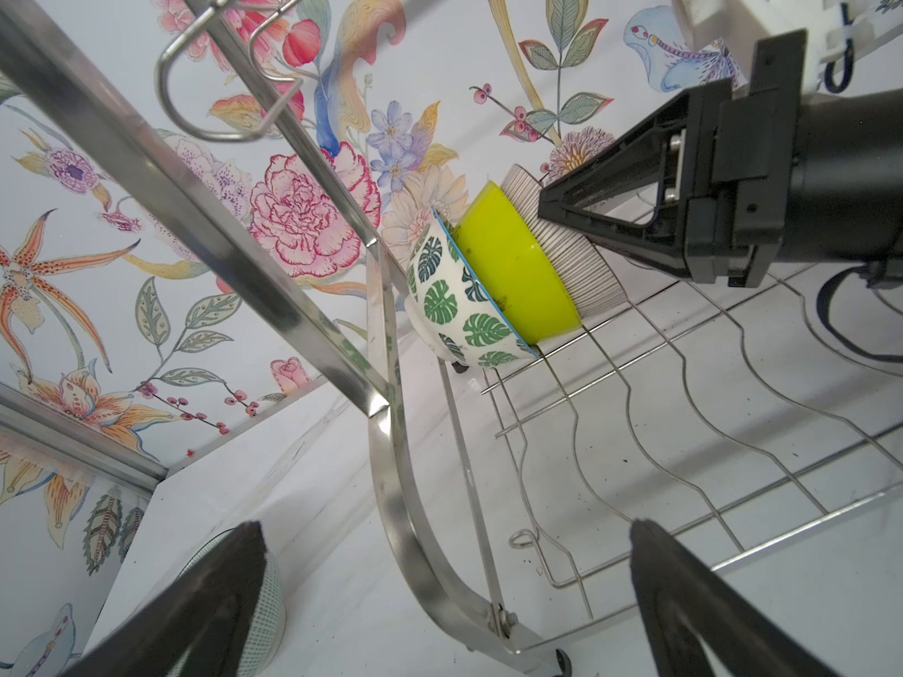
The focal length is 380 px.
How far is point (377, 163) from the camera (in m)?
0.409
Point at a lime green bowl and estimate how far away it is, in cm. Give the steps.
Location: (492, 236)
Edge pixels: (471, 204), (556, 335)
Size in the image = √((556 − 471)² + (335 − 204)²) = 156 px
Physical size ≈ 9.3 cm
Depth = focal length × physical size / size in the image = 380 × 9.3 / 156 = 22.7 cm
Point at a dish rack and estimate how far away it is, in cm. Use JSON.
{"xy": [692, 480], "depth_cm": 22.4}
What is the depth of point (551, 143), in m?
0.428
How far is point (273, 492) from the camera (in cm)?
40.7
